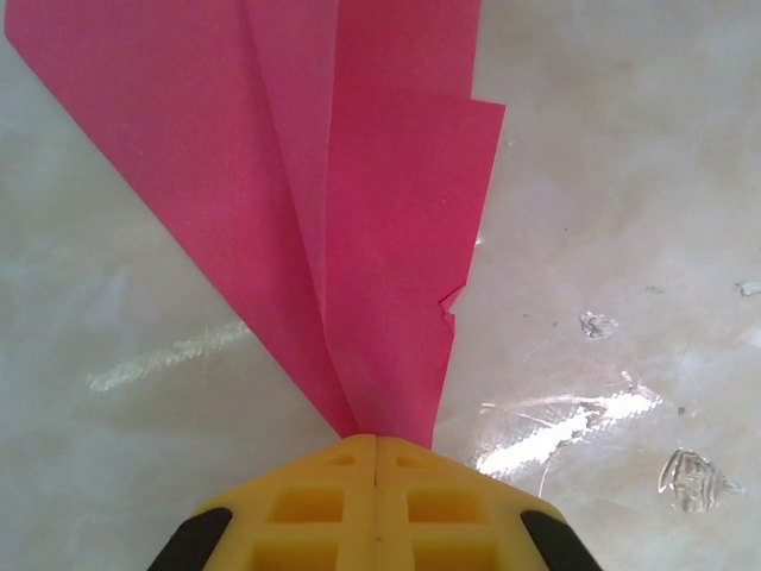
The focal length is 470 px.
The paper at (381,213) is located 5.1 centimeters from the end effector's fingertips.
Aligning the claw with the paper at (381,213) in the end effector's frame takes 0.1 centimeters to the right and 4.2 centimeters up.
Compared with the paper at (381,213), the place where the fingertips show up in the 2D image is lower.
